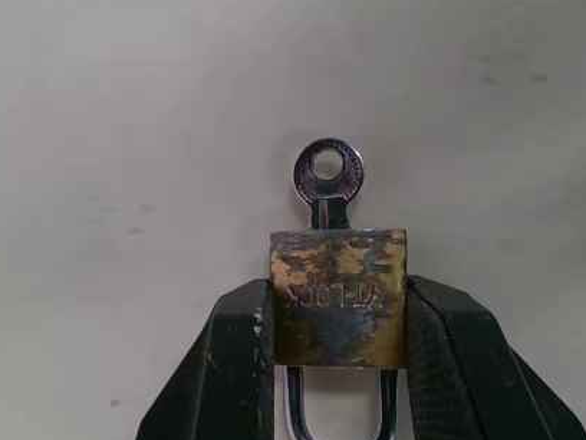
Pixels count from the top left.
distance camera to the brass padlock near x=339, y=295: 0.094 m
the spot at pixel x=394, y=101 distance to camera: 0.113 m
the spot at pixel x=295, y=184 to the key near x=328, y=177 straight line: 0.007 m
